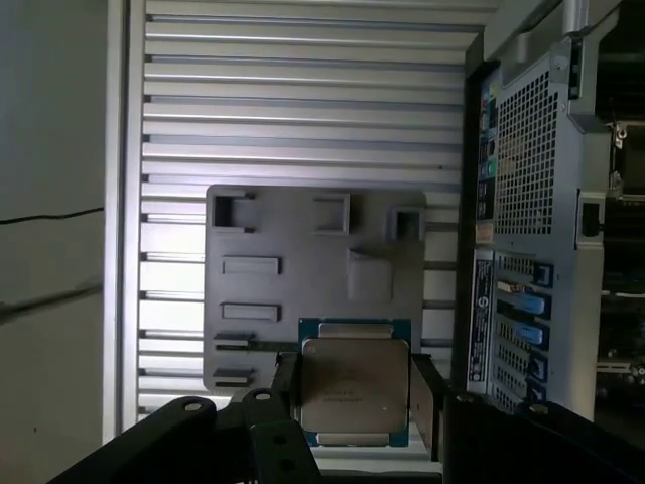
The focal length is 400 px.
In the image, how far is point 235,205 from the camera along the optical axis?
39.5cm

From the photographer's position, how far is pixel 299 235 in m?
0.396

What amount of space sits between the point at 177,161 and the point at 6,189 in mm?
1206

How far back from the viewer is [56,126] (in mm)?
1242

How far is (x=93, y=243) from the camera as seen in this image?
4.100ft

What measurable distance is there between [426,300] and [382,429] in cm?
26.1

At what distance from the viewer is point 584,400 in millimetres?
232

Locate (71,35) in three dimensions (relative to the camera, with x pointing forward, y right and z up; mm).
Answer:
(1230, -788, 659)

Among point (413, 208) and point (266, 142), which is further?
point (266, 142)

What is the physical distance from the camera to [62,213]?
4.095 ft

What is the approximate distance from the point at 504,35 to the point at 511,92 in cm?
4.2

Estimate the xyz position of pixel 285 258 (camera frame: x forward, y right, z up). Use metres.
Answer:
(0.397, -0.038, -0.012)

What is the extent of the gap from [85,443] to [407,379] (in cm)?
150.5

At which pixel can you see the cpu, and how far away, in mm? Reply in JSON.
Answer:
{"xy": [355, 387], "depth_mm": 157}

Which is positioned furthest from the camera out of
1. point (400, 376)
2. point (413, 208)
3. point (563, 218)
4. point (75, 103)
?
point (75, 103)

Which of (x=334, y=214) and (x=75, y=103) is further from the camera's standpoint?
(x=75, y=103)

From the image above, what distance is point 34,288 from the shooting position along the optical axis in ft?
4.111

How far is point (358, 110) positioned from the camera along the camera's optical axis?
1.306 ft
